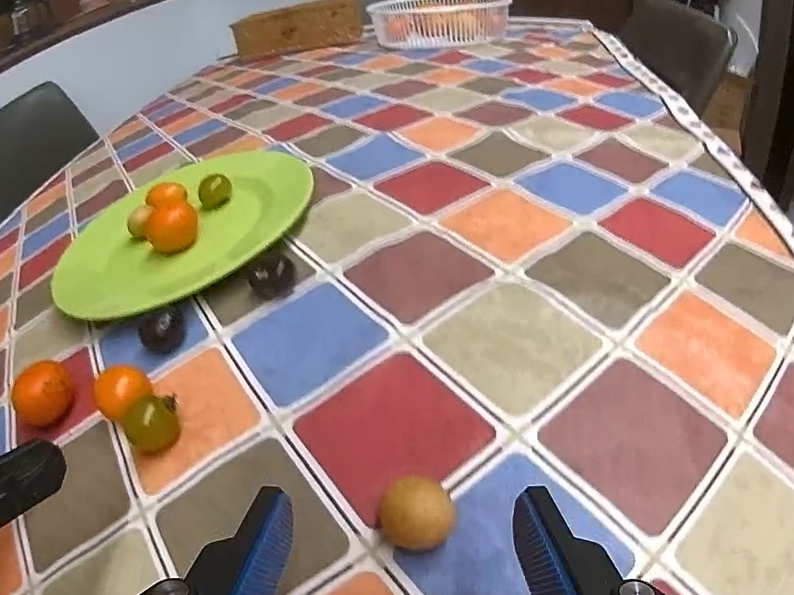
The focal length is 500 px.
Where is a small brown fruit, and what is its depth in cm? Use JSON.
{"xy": [416, 513], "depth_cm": 15.9}
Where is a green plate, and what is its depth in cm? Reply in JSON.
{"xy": [267, 211], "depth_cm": 33.1}
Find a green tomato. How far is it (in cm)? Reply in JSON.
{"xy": [152, 424], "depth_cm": 19.9}
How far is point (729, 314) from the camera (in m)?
0.228
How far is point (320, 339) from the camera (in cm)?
24.9
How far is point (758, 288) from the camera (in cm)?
23.9
